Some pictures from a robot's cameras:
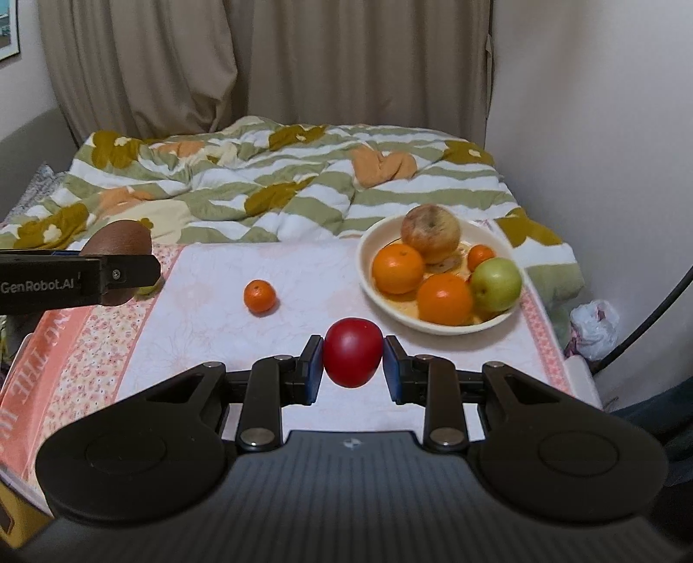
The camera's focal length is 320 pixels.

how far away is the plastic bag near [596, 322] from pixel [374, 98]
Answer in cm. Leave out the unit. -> 126.0
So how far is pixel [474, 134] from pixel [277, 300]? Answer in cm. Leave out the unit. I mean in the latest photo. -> 133.5
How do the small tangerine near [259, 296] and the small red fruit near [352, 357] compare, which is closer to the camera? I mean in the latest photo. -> small red fruit
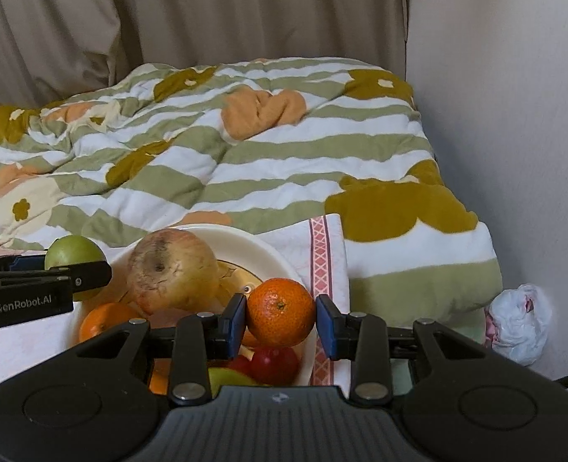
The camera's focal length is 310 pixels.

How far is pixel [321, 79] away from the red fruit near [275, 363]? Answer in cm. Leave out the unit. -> 87.2
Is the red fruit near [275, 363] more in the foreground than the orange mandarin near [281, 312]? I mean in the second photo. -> No.
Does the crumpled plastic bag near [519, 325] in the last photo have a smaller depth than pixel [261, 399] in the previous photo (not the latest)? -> No.
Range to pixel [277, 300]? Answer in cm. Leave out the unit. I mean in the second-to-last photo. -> 36.4
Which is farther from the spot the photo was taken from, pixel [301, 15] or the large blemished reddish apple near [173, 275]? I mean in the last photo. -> pixel [301, 15]
